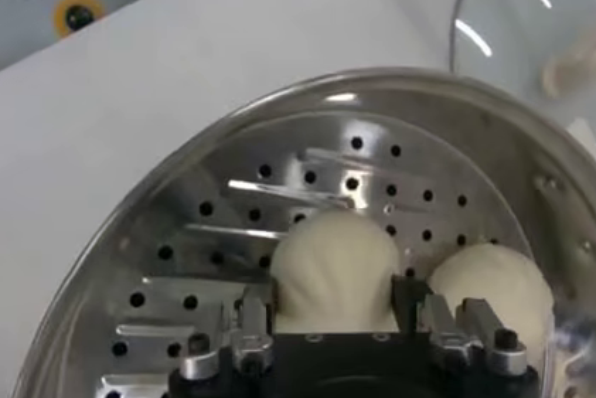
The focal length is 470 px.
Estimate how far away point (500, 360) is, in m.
0.146
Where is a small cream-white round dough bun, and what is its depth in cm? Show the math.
Position in the image: (486, 272)
Edge pixels: (451, 256), (551, 328)
Apparent size = sqrt((551 - 451)^2 + (328 - 256)^2) = 123 px
True size: about 6.4 cm
Distance from the camera = focal length * true size / apparent size = 470 * 6.4 / 123 = 24.5 cm
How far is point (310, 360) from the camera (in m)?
0.150
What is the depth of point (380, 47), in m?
0.432
